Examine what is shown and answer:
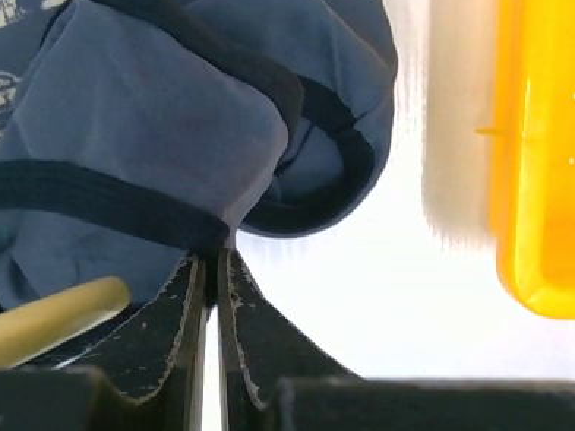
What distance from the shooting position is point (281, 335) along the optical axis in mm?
92

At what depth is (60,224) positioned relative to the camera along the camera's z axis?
18.8cm

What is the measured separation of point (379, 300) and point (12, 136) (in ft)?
0.577

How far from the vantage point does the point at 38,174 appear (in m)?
0.166

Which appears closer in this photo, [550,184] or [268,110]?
[268,110]

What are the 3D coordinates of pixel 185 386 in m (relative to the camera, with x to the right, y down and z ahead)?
(-0.013, 0.021, 0.071)

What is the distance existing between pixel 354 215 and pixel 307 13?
3.82 inches

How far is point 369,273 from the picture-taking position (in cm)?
27.1

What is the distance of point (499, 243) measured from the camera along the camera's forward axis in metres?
0.217

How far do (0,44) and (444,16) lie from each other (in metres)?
0.182

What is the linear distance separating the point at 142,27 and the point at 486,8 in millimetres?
159

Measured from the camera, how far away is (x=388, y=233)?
26.8 centimetres

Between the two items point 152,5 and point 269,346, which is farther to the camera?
point 152,5

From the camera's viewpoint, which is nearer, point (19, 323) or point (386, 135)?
point (19, 323)

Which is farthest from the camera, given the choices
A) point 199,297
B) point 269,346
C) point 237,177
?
point 237,177

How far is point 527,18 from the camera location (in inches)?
7.65

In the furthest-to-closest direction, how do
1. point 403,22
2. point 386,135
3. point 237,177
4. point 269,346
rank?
point 403,22 > point 386,135 > point 237,177 > point 269,346

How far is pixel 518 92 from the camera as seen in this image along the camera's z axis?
201 millimetres

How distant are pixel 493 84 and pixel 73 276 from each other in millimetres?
191

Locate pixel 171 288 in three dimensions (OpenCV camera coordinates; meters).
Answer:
(-0.023, 0.014, 0.112)

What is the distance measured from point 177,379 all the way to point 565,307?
17.6 cm

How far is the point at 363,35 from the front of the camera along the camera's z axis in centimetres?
22.3

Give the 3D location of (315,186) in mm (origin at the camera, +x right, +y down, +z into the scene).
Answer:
(11, -13, 245)
